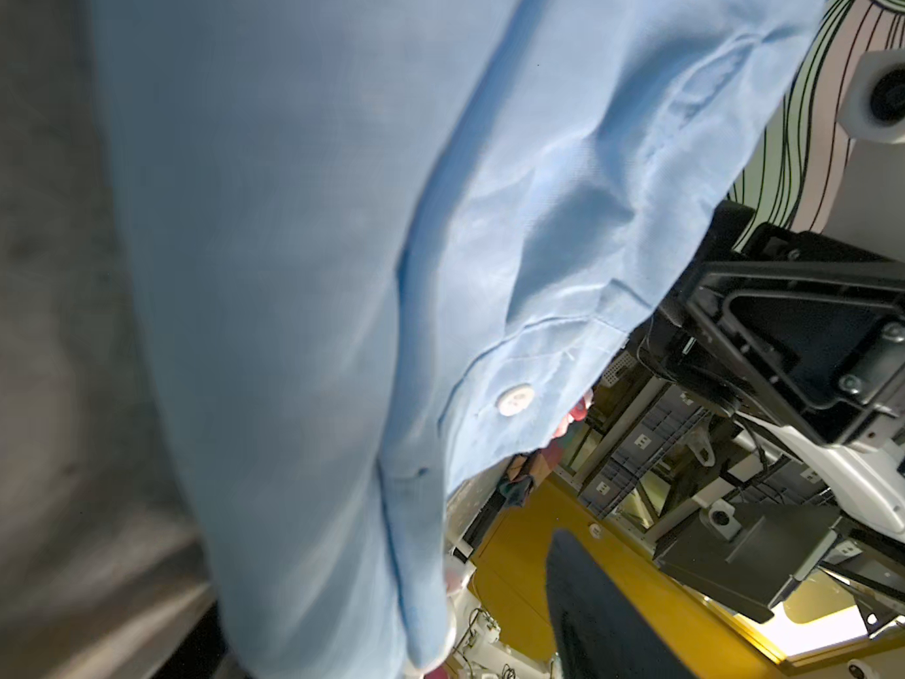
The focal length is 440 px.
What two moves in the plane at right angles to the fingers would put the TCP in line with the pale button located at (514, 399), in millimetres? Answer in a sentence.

Pointing the fingers straight at the pale button located at (514, 399) calls for a shift of 28 millimetres right and 10 millimetres up.

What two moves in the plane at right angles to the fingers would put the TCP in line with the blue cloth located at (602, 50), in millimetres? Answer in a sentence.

Pointing the fingers straight at the blue cloth located at (602, 50) calls for a shift of 28 millimetres right and 89 millimetres up.

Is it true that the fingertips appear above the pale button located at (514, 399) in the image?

No.

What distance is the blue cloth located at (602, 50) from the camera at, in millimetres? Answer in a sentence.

The blue cloth located at (602, 50) has a depth from the camera of 64 millimetres.

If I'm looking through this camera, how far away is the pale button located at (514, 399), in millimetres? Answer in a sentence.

The distance from the camera to the pale button located at (514, 399) is 120 millimetres.

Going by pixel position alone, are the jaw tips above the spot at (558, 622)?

Yes.

